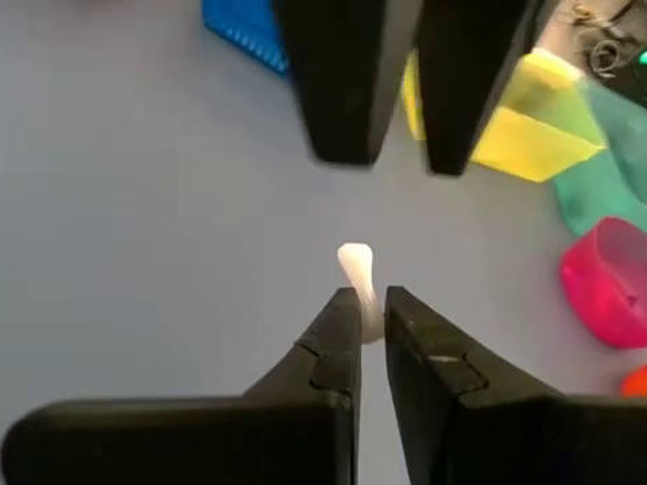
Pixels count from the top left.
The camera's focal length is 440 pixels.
Input: How far is it from the small white bone-shaped trinket at pixel 356,264 over to point 188,147 (millimetres)? No need to be exact.
Output: Just about 212 millimetres.
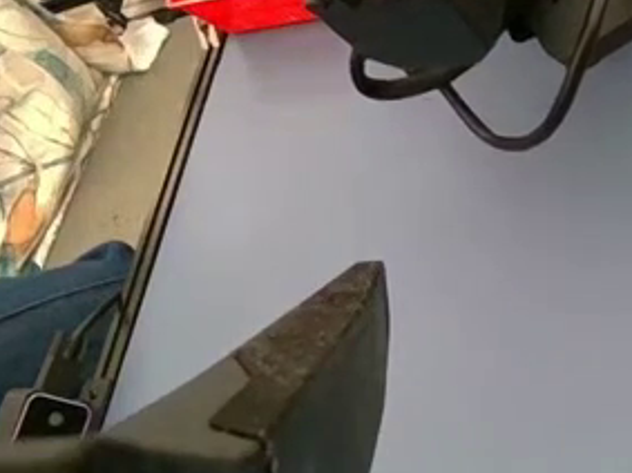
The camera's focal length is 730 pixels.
Input: How far is it from point 494,85 over to the table at pixel 525,338 (millimetres)? No need to be exact.
Output: Just about 161 millimetres.
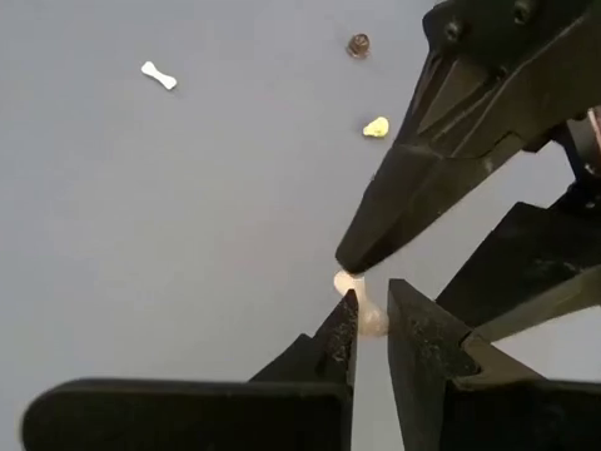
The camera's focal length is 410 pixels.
Input: How far is it from the white bone at pixel 159,75 over to point 184,187 (millimetres)? No need to be exact.
Output: Just about 91 millimetres.
